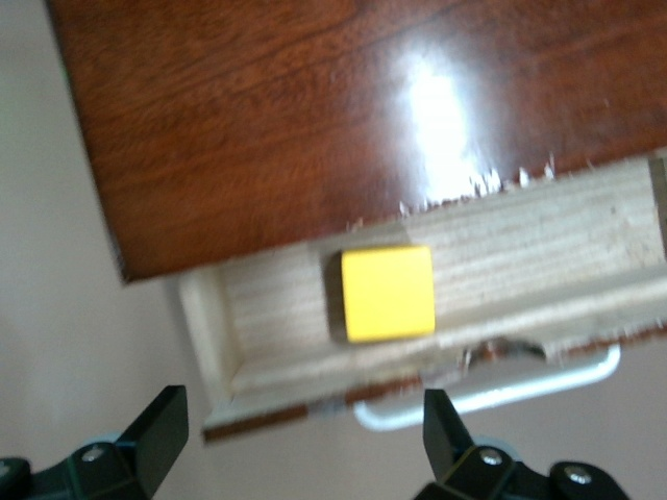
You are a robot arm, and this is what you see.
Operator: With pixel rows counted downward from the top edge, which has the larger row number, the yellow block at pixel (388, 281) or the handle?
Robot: the handle
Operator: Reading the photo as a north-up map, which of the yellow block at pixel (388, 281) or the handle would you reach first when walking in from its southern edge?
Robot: the handle
